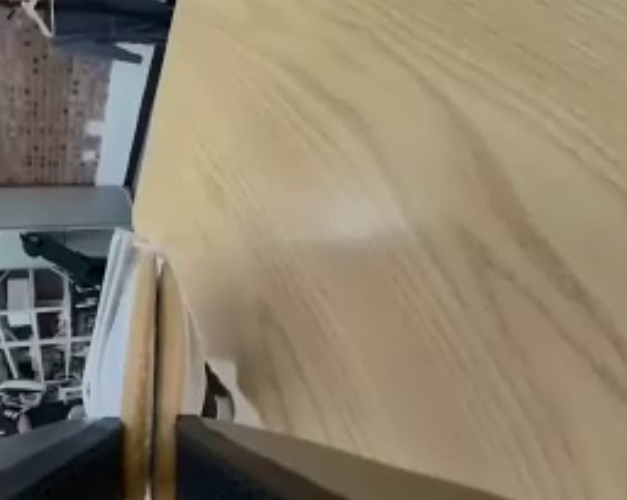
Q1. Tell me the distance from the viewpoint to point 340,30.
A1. Approximately 7.6in.

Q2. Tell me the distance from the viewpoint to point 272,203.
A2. Approximately 10.1in.

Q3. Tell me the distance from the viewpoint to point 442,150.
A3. Approximately 6.4in.

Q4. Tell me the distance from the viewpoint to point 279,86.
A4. Approximately 9.4in.

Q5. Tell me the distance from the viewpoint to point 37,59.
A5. Approximately 70.2in.

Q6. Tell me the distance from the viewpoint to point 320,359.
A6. Approximately 9.0in.

